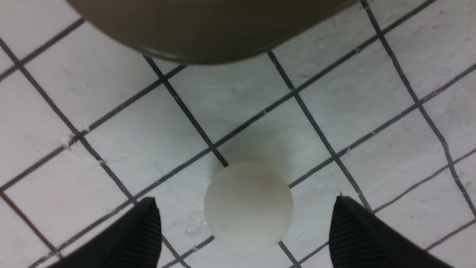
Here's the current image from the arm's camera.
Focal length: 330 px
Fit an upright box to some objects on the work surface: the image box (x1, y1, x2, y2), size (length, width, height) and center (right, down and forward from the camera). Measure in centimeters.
- white ball: [204, 162, 293, 253]; [3.7, 3.5, 3.2]; [0.4, 2.9, 15.0] cm

